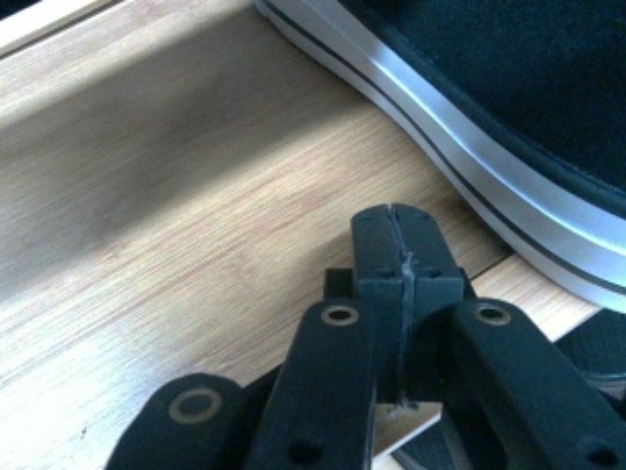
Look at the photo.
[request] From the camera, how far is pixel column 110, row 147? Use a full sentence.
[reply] The distance from the camera to pixel column 110, row 147 is 6.6 inches.
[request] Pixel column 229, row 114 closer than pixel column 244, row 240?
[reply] No.
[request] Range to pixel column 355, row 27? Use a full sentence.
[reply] The estimated depth of pixel column 355, row 27 from the camera is 5.2 inches.
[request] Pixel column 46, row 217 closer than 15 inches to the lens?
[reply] Yes.
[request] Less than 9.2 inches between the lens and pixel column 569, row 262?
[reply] Yes.
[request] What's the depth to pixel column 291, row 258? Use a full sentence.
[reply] From the look of it, pixel column 291, row 258 is 5.1 inches from the camera.
